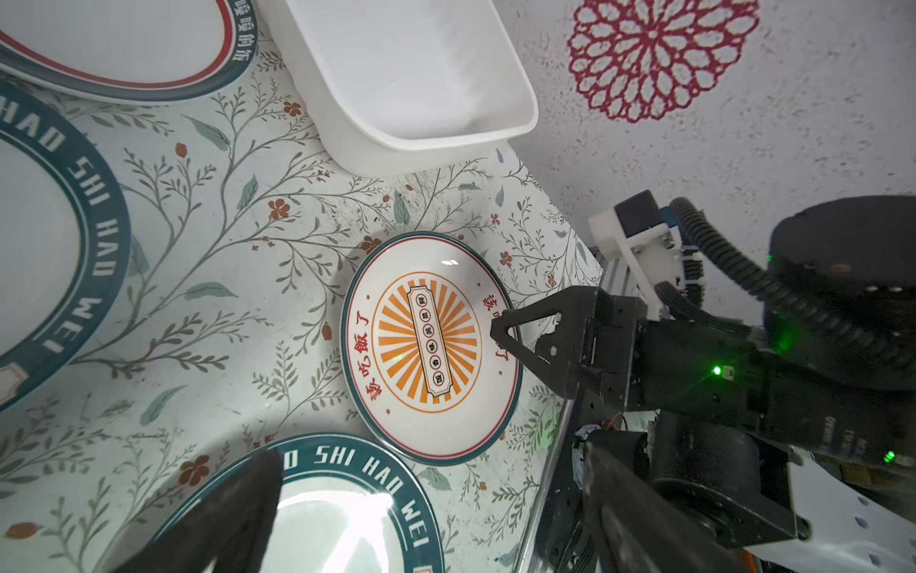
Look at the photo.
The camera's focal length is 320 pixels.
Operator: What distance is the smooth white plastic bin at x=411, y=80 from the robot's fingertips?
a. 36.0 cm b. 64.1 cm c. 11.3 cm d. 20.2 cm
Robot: a
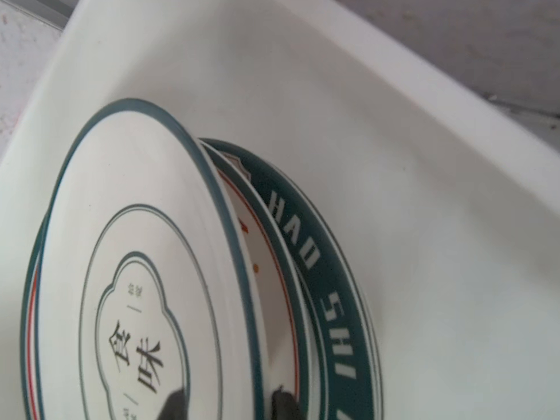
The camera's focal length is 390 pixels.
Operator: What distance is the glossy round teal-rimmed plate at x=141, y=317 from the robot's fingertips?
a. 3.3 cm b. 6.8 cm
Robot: b
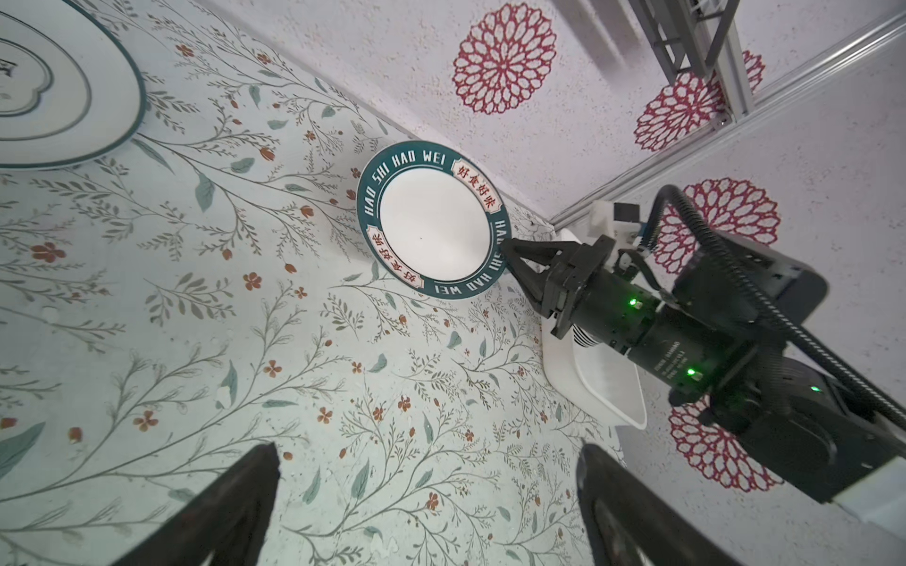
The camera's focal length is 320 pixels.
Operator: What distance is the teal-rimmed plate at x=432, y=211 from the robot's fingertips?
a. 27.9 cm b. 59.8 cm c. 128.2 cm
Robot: a
